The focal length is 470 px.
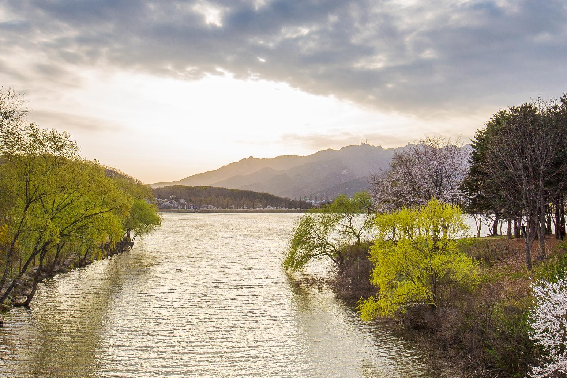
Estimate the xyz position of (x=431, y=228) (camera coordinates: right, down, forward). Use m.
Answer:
(8.43, 2.09, 27.13)

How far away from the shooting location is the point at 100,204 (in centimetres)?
3680

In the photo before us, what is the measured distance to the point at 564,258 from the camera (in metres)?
26.6

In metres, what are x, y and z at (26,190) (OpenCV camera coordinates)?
(-15.28, -0.03, 28.01)

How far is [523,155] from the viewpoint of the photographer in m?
33.8

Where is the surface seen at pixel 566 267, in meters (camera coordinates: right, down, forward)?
(14.42, 3.85, 24.68)

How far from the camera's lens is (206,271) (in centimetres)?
5201

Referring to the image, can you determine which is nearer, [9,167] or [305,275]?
[9,167]

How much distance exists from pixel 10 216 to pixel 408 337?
25.8 m

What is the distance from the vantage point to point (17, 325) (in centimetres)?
2854

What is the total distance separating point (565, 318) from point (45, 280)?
143 feet

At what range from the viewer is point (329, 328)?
96.7ft

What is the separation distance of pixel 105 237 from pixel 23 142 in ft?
48.8

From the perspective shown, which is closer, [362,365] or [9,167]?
[362,365]

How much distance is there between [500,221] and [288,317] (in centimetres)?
3126

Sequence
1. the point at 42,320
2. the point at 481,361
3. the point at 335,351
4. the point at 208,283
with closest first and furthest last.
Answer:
the point at 481,361 → the point at 335,351 → the point at 42,320 → the point at 208,283

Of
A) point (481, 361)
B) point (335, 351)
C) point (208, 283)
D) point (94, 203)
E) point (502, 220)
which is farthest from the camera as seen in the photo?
point (502, 220)

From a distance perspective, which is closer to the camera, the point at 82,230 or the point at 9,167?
the point at 9,167

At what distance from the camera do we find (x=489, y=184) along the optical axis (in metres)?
41.0

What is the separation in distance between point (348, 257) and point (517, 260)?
48.3 ft

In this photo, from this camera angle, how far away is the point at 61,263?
53.4 m

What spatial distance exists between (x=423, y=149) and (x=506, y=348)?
3350cm

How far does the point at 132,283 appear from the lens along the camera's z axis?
44.2 meters
